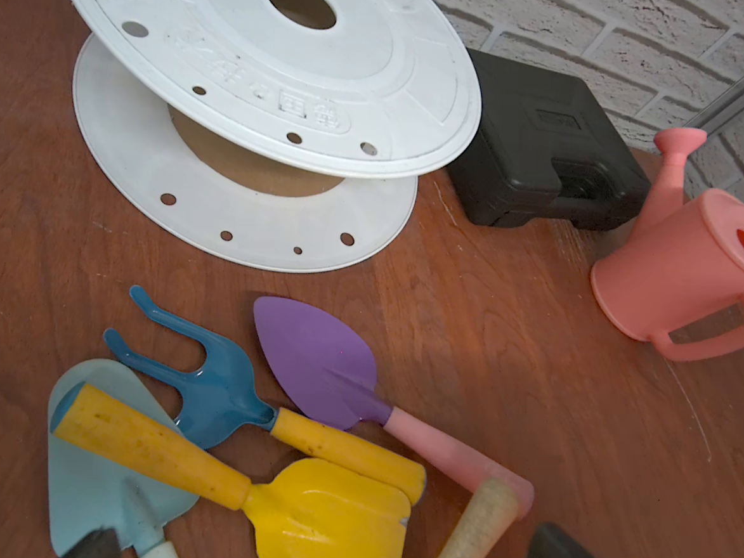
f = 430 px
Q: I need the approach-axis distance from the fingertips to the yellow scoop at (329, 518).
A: roughly 96mm
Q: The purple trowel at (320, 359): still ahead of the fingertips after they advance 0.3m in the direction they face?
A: no
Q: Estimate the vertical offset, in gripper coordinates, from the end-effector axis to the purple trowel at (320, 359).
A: 78mm down
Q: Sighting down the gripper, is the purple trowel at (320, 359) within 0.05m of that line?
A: no
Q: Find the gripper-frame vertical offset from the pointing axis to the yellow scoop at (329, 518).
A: 118mm down
